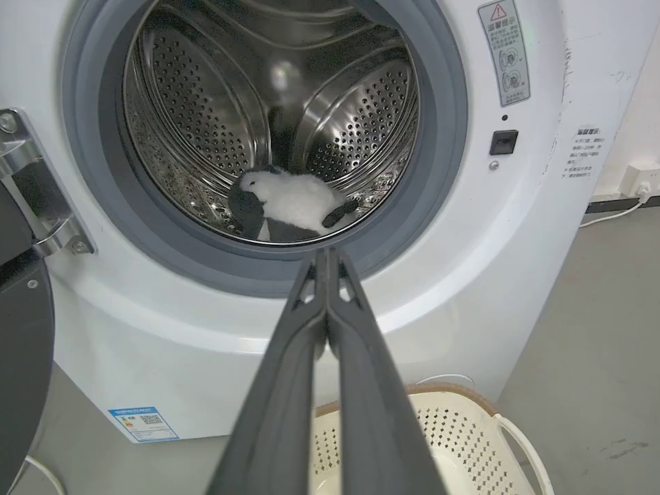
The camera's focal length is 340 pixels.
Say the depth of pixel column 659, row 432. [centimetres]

52.2

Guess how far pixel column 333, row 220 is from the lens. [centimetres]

48.6

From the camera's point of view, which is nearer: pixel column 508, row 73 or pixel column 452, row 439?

pixel column 508, row 73

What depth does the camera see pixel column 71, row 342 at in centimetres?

38.3

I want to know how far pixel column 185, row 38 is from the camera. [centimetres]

55.3

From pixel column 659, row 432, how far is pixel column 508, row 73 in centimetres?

65.5

